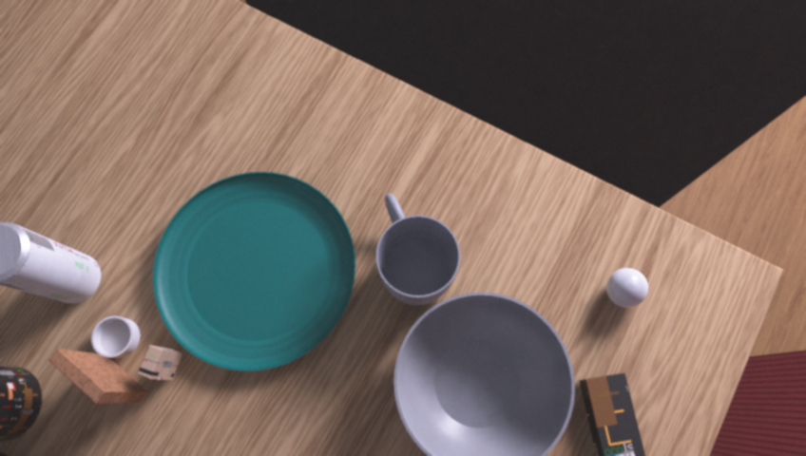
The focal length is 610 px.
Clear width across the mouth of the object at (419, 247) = 76mm
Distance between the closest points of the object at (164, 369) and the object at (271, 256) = 8mm
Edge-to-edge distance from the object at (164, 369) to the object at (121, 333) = 35mm
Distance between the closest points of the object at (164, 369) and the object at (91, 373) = 19mm
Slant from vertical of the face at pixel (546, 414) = 37 deg
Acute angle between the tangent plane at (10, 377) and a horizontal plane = 90 deg
